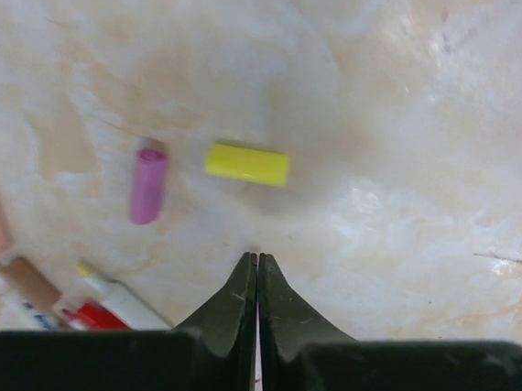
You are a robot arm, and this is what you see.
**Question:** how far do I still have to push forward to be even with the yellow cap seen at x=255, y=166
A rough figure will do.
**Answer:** 3 centimeters forward.

